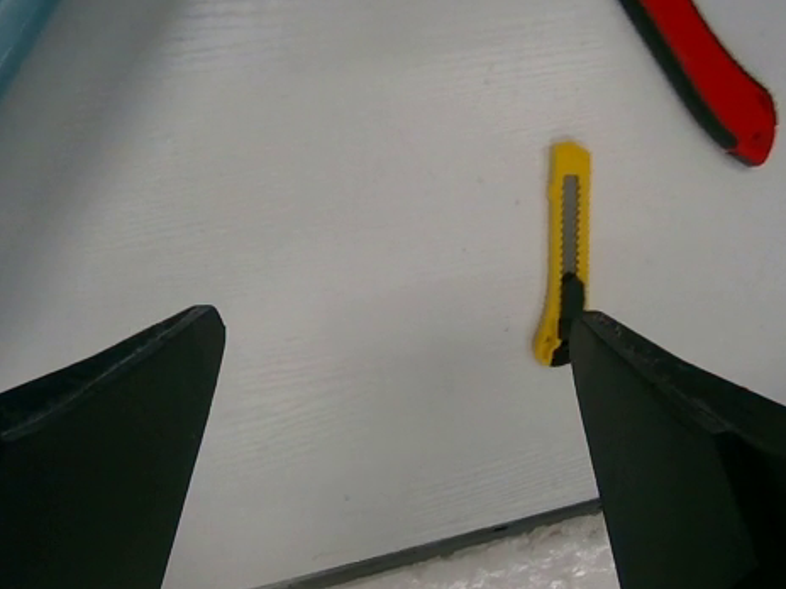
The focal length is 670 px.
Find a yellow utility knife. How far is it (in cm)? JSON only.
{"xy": [571, 165], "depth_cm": 36.3}
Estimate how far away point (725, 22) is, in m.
0.38
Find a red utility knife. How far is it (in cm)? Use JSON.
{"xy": [734, 109], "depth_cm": 36.4}
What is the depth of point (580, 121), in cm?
36.7
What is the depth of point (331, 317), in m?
0.35
